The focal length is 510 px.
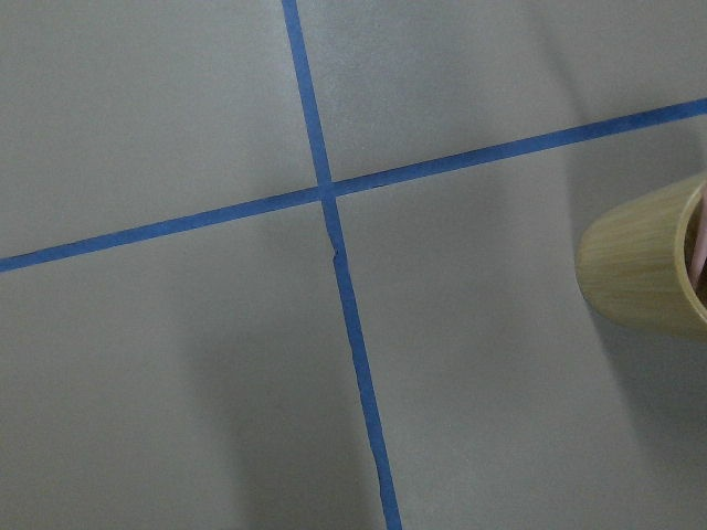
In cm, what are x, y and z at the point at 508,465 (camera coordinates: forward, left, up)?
(33.8, -10.2, -13.4)

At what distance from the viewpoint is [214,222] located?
362 mm

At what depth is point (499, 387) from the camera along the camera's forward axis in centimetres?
33.9

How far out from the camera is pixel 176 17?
1.211 ft

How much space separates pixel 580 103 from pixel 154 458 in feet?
1.255

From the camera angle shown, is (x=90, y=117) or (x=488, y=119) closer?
(x=488, y=119)

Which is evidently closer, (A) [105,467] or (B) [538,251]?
(B) [538,251]

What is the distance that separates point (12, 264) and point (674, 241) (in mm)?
420

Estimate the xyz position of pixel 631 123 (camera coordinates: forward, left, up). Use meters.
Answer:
(0.336, -0.182, 0.092)

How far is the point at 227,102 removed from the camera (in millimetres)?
364

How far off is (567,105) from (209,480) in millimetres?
355

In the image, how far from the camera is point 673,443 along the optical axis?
0.328 metres

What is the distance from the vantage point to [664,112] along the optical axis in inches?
13.14

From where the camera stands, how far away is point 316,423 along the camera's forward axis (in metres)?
0.351

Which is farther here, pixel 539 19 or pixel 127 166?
pixel 127 166

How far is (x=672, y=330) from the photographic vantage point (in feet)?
0.807

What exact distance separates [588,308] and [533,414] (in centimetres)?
7.9

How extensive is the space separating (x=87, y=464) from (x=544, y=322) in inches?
13.22

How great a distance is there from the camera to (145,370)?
1.196 feet

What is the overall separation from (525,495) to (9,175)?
431mm

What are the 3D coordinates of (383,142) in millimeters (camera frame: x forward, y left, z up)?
(352, -20, 83)
